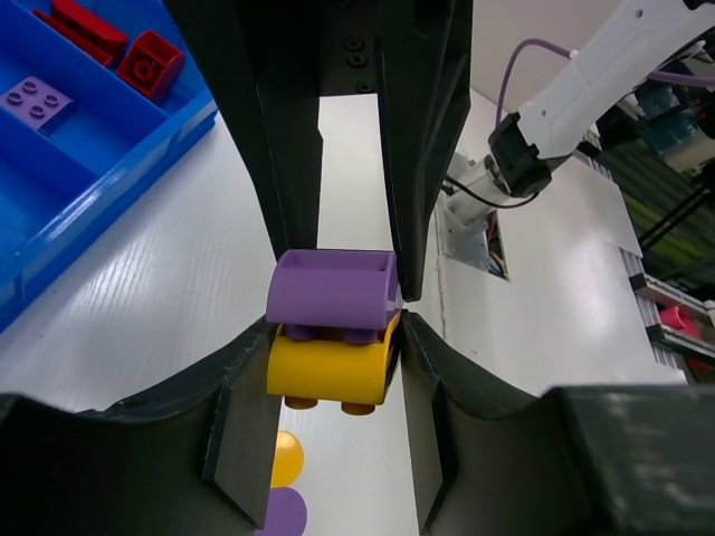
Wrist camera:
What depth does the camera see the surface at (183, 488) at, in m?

Roughly 0.065 meters from the viewpoint.

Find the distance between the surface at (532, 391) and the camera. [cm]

That's 54.6 centimeters.

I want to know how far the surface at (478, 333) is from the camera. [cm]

53.6 centimeters.

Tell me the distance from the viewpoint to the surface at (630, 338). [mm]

755 millimeters or so.

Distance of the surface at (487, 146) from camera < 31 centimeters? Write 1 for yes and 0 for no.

0

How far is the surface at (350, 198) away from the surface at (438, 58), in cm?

Roughly 41.4 centimeters in a straight line.

